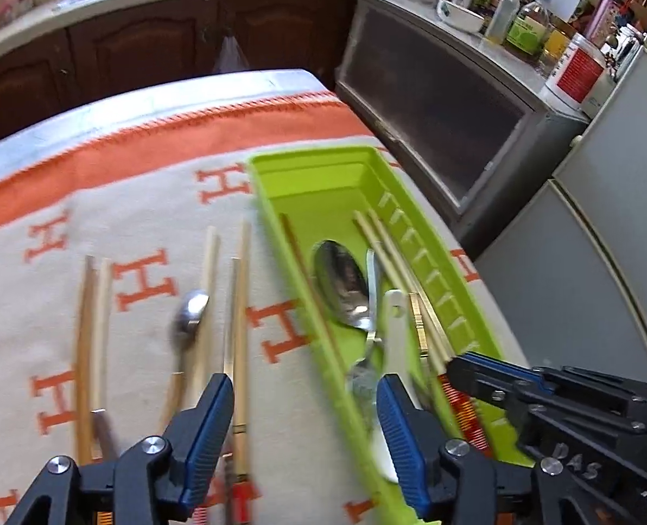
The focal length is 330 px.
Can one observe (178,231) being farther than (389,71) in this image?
No

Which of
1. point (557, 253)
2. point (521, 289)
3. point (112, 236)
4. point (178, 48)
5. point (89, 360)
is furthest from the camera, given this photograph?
point (178, 48)

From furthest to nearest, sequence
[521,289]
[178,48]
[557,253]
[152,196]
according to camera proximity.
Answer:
[178,48] → [521,289] → [557,253] → [152,196]

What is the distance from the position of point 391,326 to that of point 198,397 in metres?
0.132

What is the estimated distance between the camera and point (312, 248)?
0.879 ft

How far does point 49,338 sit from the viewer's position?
180mm

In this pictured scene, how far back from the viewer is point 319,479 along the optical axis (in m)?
0.174

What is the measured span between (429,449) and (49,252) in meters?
0.306

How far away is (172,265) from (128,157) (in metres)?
0.153

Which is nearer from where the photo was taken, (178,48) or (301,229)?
(301,229)

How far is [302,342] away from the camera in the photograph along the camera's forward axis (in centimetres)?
22.4

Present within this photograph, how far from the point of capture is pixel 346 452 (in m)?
0.187

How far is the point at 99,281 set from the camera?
0.214m

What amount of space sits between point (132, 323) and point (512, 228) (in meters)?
0.654

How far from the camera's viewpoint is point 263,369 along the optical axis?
0.208 meters

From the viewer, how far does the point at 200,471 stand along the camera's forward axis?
0.068m

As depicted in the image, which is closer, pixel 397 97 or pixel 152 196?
pixel 152 196

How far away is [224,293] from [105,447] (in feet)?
0.454

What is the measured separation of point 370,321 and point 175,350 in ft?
0.448

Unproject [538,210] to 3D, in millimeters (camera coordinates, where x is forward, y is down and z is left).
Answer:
(527, -107, -402)

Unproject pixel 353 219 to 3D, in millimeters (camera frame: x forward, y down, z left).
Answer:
(295, -38, -27)

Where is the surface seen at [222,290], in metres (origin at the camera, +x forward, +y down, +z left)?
(0.234, 0.020, 0.073)

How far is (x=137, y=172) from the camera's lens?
28.2 centimetres
